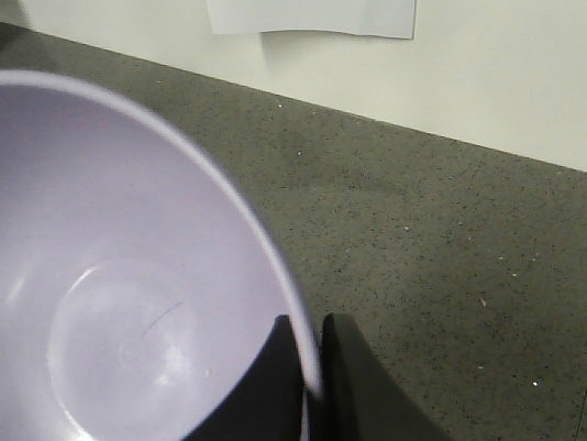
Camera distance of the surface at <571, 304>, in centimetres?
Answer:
About 45 cm
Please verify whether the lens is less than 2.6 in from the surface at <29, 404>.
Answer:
No
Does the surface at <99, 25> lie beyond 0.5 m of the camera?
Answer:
Yes
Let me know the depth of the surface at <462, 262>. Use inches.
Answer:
About 19 in
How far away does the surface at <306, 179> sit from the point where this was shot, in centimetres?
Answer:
About 58 cm
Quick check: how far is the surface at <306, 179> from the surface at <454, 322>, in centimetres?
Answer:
About 22 cm
